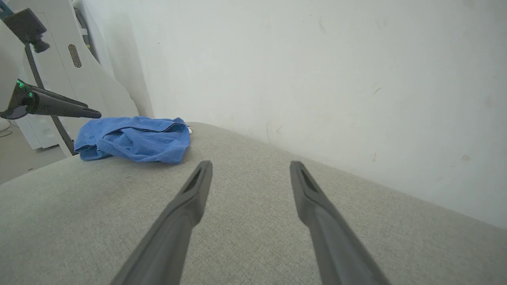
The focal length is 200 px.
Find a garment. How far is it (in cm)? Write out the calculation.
Pixel: (134, 139)
Opposite edges: (77, 137), (189, 141)
Size in the image = sqrt((189 - 77)^2 + (141 - 137)^2) = 112 px
Real size: about 20.7 cm
Depth = focal length * real size / size in the image = 200 * 20.7 / 112 = 37.0 cm
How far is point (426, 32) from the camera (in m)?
0.269
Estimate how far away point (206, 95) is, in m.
0.679
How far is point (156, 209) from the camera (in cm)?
23.3
